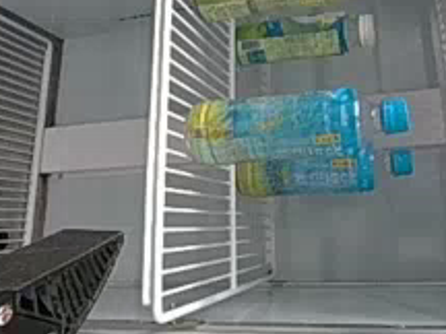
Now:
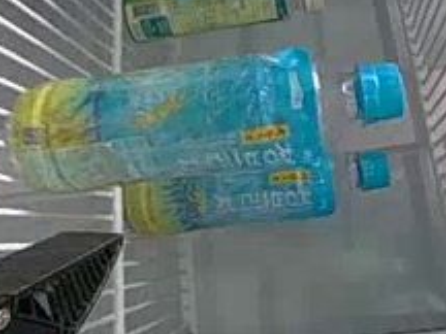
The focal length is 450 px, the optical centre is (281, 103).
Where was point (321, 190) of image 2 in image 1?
[364, 173]
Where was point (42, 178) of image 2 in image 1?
[202, 156]
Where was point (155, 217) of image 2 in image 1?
[255, 184]
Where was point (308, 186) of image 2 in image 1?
[356, 170]
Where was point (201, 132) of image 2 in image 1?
[291, 136]
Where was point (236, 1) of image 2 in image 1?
[311, 40]
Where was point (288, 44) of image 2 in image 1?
[350, 61]
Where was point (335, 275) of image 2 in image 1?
[377, 236]
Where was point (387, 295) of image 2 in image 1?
[415, 253]
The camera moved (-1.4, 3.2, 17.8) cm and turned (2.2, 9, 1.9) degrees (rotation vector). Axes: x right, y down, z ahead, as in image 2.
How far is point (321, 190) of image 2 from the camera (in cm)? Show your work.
In image 1: (364, 173)
Lens distortion: small
Corrected for the turn = (364, 173) rotated by (-2.2, -9, -1.9) degrees = (295, 188)
Shift in x = 295 − 321 = -26 px
Pixels from centre = 295 − 281 = 14 px
Depth = (focal length × move right − pixels from centre × move ahead) ÷ shift = (450 × (-1.4) − 14 × 17.8) ÷ (-26) = (-630 − 249.2) ÷ (-26) = -879.2 ÷ (-26) = 33.8 cm
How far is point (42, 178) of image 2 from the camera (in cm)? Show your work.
In image 1: (202, 156)
Lens distortion: small
Corrected for the turn = (202, 156) rotated by (-2.2, -9, -1.9) degrees = (128, 180)
Shift in x = 128 − 42 = 86 px
Pixels from centre = 128 − 281 = -153 px
Depth = (focal length × move right − pixels from centre × move ahead) ÷ shift = (450 × (-1.4) − (-153) × 17.8) ÷ 86 = (-630 − (-2723.4)) ÷ 86 = 2093.4 ÷ 86 = 24.3 cm
